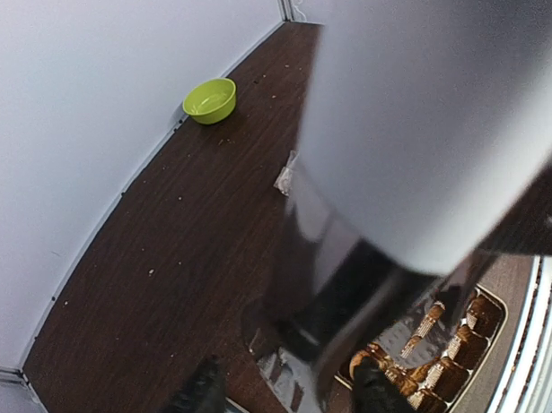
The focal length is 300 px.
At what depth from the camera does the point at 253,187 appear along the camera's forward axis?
49.3cm

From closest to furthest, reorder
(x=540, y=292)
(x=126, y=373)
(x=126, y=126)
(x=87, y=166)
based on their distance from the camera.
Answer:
(x=540, y=292)
(x=126, y=373)
(x=87, y=166)
(x=126, y=126)

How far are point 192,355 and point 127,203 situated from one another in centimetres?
32.2

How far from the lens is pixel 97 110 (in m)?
0.472

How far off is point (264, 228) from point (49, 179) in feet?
1.292

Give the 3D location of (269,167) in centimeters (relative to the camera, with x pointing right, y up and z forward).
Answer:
(-1.1, 6.5, 50.6)

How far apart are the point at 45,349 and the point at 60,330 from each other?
6.4 cm

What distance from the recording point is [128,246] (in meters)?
0.494

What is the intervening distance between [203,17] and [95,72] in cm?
28.4

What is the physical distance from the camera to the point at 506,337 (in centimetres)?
28.8

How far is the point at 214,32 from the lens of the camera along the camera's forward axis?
630 mm

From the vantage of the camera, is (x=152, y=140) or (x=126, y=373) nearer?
(x=126, y=373)

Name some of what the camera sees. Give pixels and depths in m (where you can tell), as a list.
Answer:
- box [457, 363]: 0.283 m
- small wrapper [284, 177]

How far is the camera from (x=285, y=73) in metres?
0.635

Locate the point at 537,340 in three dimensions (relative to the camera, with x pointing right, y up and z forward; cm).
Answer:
(34.9, -17.8, 27.0)

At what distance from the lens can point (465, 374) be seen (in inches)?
9.83

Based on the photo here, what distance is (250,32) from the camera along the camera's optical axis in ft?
2.381
